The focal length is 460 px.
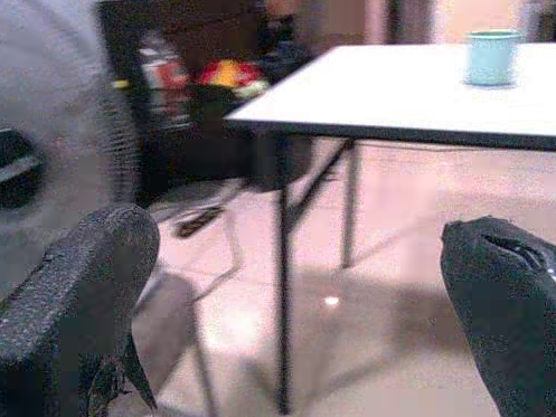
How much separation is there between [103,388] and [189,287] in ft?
2.22

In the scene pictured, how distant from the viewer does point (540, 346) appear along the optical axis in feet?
0.23

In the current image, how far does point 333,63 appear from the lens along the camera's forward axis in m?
0.92

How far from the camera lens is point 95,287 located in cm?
7.0

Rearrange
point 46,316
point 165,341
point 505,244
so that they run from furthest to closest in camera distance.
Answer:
point 165,341
point 505,244
point 46,316

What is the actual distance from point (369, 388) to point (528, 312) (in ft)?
3.15

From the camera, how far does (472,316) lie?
89 mm

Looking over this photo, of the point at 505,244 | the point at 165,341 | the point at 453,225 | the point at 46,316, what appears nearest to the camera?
the point at 46,316

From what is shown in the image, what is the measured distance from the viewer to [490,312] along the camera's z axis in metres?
0.08

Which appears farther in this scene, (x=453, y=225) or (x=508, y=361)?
(x=453, y=225)

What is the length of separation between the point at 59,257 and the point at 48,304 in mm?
11

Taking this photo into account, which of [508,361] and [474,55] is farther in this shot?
[474,55]

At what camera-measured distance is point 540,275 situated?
0.07m

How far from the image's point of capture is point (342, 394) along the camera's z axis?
3.095ft

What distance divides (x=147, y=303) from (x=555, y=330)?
648 mm

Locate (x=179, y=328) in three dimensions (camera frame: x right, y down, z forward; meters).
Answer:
(-0.145, 0.176, 0.673)

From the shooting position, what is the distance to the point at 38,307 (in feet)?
0.20

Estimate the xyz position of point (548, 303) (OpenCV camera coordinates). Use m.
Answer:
(0.039, 0.014, 0.068)

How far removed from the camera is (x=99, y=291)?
7.0 centimetres

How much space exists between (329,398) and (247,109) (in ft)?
2.01

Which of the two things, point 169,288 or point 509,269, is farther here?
point 169,288

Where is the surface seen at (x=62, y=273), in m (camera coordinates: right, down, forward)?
(-0.032, 0.010, 0.066)

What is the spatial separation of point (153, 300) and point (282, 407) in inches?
15.86
